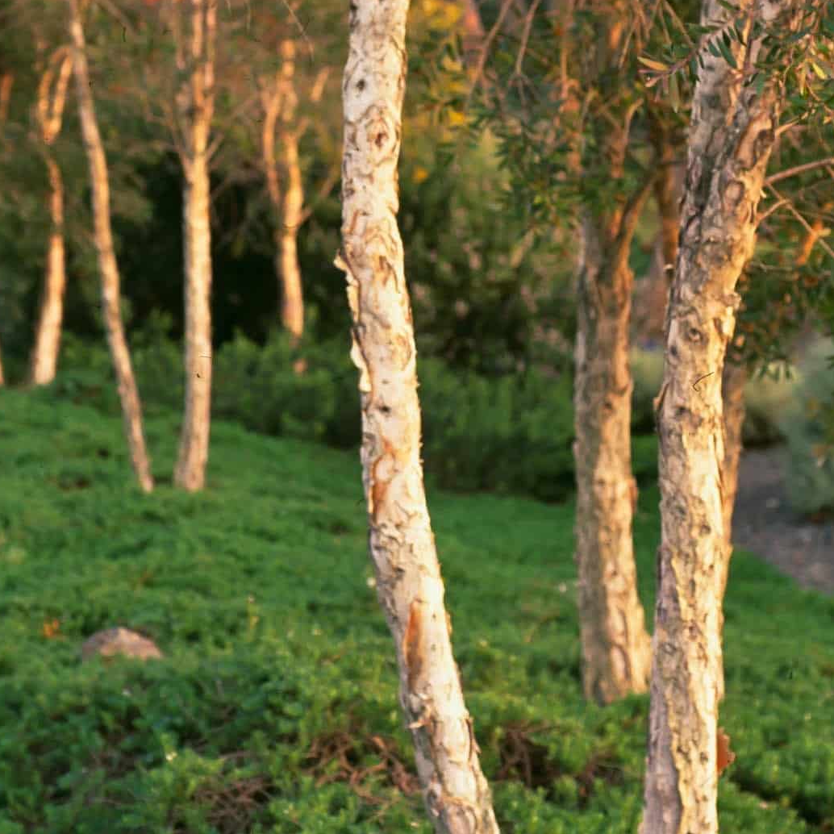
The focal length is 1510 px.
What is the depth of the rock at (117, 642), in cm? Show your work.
Endpoints: (82, 647), (161, 651)
True size ~ 35.6 cm
Size in the image = sqrt((161 - 82)**2 + (651 - 647)**2) = 79 px
Distance = focal length * true size / size in the image = 1510 * 35.6 / 79 = 680.5 cm
